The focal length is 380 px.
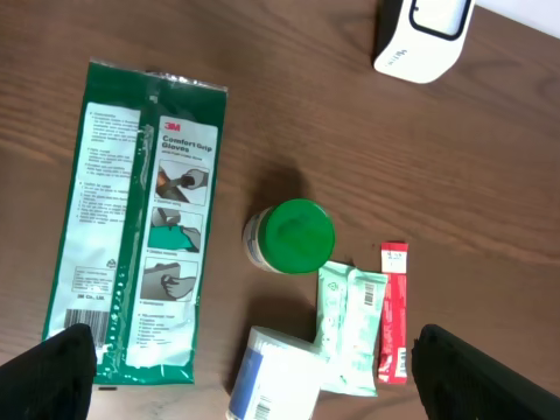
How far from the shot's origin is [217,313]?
0.383 metres

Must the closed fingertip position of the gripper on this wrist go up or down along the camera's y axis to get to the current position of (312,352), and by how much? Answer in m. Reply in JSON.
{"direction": "down", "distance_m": 0.097}

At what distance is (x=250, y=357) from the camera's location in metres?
0.338

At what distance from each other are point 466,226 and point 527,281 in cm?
11.9

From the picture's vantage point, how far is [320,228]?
1.116 ft

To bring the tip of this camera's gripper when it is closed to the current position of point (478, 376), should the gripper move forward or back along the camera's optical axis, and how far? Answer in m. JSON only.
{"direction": "back", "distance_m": 0.023}

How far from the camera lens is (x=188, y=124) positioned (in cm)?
38.4

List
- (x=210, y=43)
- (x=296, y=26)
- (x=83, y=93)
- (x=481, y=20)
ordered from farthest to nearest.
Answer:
(x=481, y=20)
(x=296, y=26)
(x=210, y=43)
(x=83, y=93)

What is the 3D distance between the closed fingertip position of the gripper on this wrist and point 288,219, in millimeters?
238

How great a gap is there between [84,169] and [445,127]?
43.6 cm

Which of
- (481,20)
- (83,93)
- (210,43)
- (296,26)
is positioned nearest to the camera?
(83,93)

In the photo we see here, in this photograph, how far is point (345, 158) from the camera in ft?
1.487

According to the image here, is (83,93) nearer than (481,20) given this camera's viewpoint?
Yes

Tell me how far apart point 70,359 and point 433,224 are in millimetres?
466

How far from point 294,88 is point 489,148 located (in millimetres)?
284

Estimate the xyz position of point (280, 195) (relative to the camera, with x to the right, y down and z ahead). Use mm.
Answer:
(0, -16, 420)

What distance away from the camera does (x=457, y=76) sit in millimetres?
524

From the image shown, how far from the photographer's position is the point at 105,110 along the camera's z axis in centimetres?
35.9

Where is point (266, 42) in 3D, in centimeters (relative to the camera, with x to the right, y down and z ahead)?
(-1.6, -19.4, 43.7)

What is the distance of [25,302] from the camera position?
0.326m

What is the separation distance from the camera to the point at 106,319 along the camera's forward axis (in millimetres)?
332

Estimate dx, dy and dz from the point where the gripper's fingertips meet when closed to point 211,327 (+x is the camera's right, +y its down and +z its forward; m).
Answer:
(-0.062, 0.085, 0.285)

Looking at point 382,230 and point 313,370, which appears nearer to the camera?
point 313,370

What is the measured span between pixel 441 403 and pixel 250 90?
38.7cm

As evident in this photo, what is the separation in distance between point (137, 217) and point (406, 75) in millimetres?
366

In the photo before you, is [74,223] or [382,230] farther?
[382,230]

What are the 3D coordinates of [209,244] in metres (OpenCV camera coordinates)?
(-0.073, 0.035, 0.388)
